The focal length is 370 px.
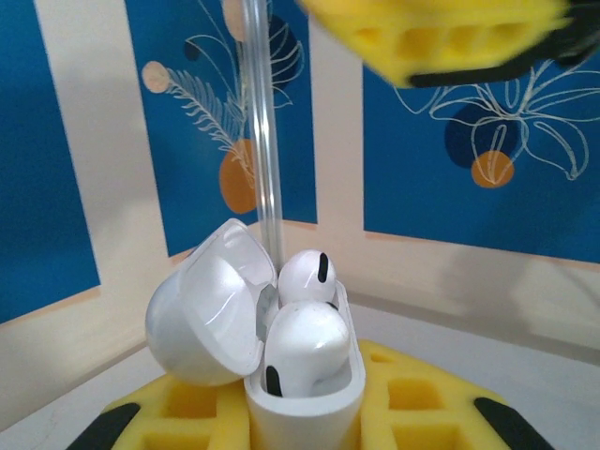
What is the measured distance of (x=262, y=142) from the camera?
0.81 metres

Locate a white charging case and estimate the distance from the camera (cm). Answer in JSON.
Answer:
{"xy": [305, 412], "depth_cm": 5.1}

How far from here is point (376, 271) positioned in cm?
76.2

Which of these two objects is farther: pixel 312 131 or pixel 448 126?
pixel 312 131

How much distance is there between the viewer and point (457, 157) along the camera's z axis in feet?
2.02

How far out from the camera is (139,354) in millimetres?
598

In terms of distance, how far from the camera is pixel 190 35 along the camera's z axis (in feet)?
2.14

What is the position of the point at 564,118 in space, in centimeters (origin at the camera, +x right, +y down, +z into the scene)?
(37.6, -15.1, 51.9)

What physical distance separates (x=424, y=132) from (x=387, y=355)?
0.62 m

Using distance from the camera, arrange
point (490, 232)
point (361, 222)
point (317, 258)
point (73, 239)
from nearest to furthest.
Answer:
point (317, 258) → point (73, 239) → point (490, 232) → point (361, 222)

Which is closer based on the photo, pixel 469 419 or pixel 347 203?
pixel 469 419

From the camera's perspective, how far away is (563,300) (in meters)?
0.58

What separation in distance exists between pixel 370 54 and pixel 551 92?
1.869 ft

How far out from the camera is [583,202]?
530mm

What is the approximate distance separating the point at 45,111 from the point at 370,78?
0.51 m

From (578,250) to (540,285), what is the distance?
7.9 cm

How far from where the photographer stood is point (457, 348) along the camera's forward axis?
0.56m

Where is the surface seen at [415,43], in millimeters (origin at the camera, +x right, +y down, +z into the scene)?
(29, -45, 91)
